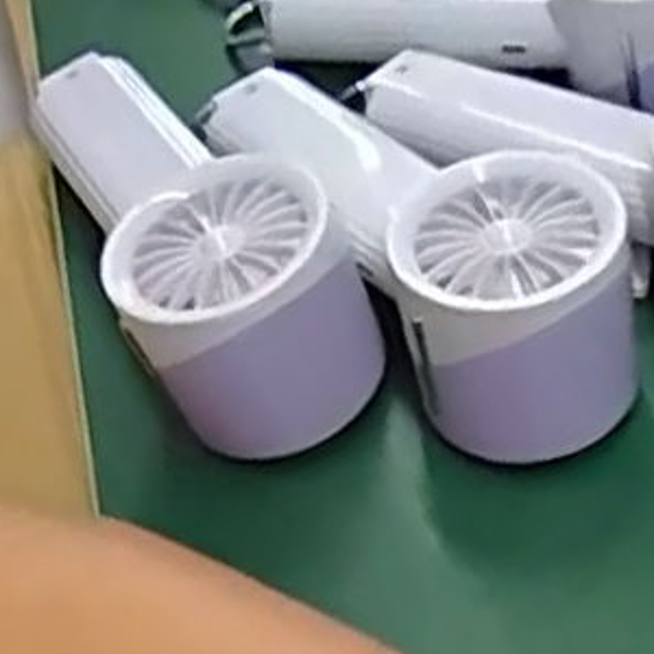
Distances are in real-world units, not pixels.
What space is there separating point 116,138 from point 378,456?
0.598 ft

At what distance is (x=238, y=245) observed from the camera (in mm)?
365

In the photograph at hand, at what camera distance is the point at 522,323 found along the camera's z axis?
0.331 metres

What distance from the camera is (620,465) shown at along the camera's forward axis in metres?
0.386

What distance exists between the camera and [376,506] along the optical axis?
398 mm

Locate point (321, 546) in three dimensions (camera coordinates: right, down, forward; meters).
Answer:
(-0.001, 0.065, 0.409)

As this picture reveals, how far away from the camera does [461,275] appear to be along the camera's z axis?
344 millimetres

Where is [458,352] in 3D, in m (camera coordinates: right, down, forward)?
(0.034, 0.006, 0.344)

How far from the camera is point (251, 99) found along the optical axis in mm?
451

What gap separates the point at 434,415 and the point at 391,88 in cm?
13.0

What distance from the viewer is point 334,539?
1.334ft

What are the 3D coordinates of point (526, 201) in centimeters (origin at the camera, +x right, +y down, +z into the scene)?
(5.4, -3.4, 36.0)

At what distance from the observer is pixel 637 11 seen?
1.330 ft

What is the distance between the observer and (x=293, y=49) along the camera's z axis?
48.6cm

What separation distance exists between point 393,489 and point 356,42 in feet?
0.562
